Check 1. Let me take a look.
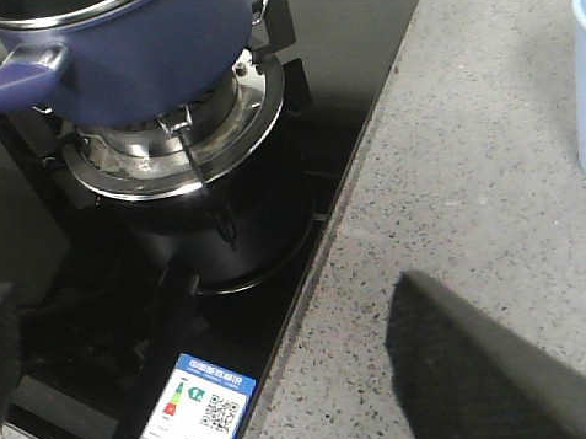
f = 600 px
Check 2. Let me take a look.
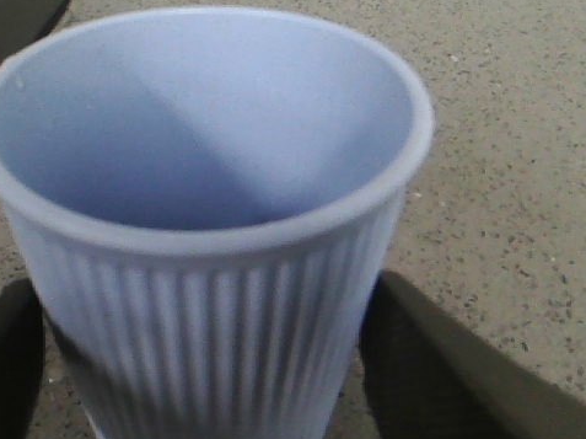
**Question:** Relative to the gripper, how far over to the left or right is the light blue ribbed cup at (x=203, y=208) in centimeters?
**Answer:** 0.1 centimeters left

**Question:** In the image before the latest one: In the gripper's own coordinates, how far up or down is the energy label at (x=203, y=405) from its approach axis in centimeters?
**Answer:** 15.2 centimeters down

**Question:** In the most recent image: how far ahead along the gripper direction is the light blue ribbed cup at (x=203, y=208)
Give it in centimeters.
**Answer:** approximately 6.3 centimeters

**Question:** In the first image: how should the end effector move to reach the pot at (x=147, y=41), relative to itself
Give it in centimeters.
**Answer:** 2.9 centimeters left, 1.5 centimeters up, 22.7 centimeters forward

